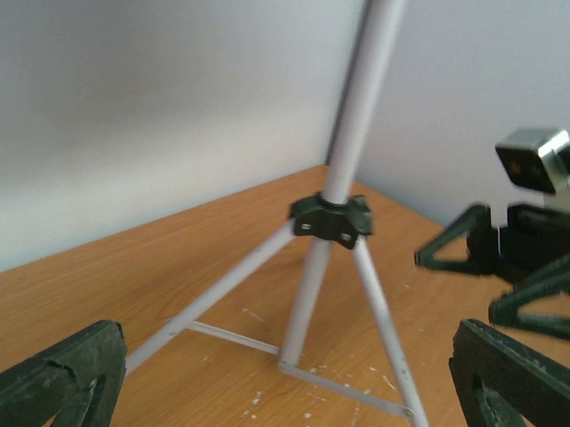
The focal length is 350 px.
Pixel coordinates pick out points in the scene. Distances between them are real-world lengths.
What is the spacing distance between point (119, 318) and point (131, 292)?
0.047 metres

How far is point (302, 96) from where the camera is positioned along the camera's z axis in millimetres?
765

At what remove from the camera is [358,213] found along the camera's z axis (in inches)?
10.47

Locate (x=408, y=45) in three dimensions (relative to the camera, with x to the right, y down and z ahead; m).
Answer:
(0.275, -0.368, 0.753)

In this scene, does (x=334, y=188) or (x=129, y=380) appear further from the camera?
(x=129, y=380)

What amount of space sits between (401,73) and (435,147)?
0.605 feet

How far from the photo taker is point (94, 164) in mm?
507

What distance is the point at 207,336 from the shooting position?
1.467ft

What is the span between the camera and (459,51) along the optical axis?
68.6 cm

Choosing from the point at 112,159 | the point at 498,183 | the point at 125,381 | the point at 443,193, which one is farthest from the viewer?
the point at 443,193

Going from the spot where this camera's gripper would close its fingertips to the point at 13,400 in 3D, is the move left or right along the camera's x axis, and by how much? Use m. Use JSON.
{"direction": "left", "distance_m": 0.047}

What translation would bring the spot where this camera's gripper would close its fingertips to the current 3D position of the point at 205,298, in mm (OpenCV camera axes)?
(-68, 38, 209)

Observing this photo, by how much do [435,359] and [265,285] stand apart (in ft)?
0.852

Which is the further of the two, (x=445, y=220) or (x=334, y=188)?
(x=445, y=220)

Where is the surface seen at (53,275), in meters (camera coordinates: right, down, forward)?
(-0.323, 0.086, 0.488)

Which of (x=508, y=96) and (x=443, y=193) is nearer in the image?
(x=508, y=96)

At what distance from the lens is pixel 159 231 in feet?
1.983

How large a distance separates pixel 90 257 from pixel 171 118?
9.87 inches

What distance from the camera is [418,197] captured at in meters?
0.832

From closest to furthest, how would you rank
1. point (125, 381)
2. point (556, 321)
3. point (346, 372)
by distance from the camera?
point (556, 321), point (125, 381), point (346, 372)

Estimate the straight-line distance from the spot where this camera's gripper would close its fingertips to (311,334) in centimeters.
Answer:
40.5

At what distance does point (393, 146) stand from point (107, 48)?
2.088 ft

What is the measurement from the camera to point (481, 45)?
25.86 inches

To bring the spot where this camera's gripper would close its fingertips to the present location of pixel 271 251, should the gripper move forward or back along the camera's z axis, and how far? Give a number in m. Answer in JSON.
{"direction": "forward", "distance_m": 0.186}

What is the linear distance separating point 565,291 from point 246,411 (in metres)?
0.320

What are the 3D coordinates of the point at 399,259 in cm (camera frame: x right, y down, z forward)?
(21.8, 8.3, 64.5)

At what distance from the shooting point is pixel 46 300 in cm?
45.3
